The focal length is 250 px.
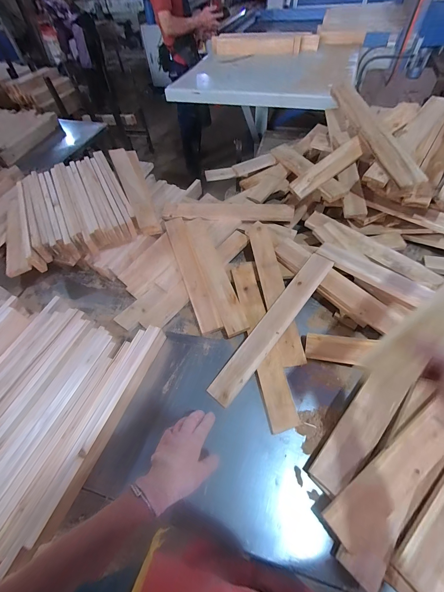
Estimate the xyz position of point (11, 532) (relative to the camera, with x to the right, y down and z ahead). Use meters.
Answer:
(-0.412, 0.462, 0.487)

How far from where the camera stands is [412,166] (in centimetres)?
75.1

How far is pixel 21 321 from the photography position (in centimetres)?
75.4

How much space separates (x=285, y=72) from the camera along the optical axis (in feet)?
5.352

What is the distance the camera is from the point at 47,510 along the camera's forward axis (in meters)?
0.493

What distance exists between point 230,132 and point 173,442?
2685 millimetres

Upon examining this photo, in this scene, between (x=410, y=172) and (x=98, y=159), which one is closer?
(x=410, y=172)

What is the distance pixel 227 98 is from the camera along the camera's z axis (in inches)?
52.76

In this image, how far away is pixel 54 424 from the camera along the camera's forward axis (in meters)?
0.593

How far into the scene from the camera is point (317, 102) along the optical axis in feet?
4.089

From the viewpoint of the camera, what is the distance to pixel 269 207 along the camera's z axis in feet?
3.097

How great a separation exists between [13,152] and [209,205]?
139.4 cm

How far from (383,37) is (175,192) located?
177.4 cm

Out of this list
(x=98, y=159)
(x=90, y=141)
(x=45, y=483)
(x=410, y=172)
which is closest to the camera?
(x=45, y=483)

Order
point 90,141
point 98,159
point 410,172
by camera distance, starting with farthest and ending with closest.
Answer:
point 90,141 → point 98,159 → point 410,172

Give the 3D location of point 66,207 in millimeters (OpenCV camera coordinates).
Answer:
(-559, -317, 897)

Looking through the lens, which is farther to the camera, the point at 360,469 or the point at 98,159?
the point at 98,159

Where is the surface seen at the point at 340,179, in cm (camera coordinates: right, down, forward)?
(42.8, -41.9, 89.9)

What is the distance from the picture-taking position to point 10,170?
133.9 centimetres

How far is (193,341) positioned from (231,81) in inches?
71.31

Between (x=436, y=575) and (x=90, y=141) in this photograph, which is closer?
(x=436, y=575)

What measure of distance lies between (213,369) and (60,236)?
662mm

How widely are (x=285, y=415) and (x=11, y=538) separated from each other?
23.56 inches
